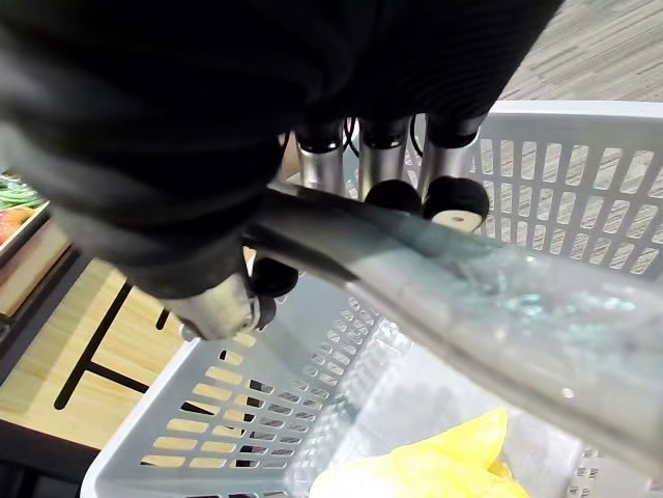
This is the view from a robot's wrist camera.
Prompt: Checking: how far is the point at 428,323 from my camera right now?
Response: From the lens, the point at 428,323 is about 2.7 inches away.

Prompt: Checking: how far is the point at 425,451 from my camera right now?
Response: From the lens, the point at 425,451 is about 9.0 inches away.

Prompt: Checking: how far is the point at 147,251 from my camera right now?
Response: From the lens, the point at 147,251 is about 2.5 inches away.

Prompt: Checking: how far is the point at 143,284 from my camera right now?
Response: From the lens, the point at 143,284 is about 2.9 inches away.

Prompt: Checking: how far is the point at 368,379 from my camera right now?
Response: From the lens, the point at 368,379 is about 13.3 inches away.

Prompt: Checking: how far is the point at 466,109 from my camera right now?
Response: From the lens, the point at 466,109 is about 3.4 inches away.

